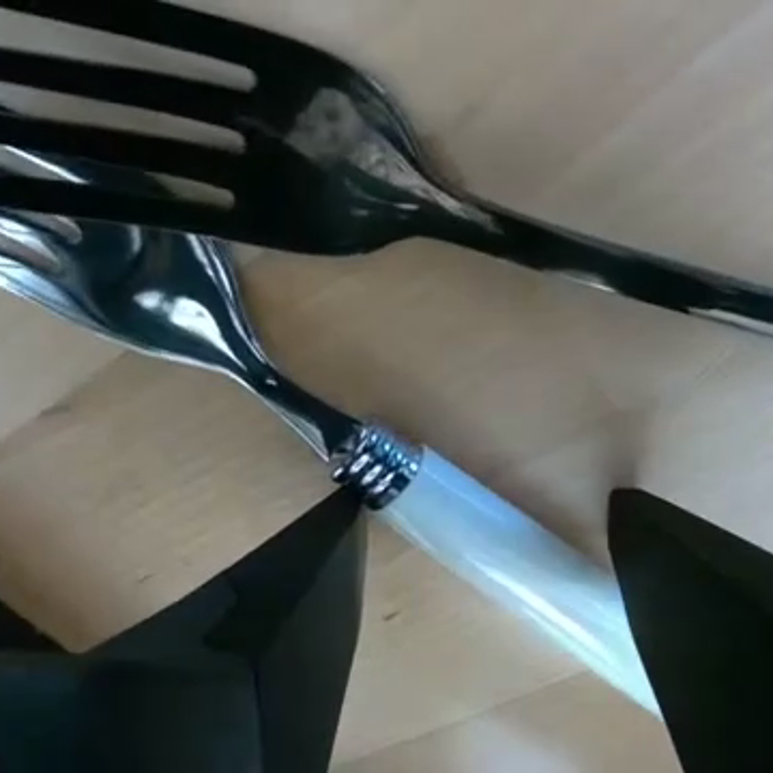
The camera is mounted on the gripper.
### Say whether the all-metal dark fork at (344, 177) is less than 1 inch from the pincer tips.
no

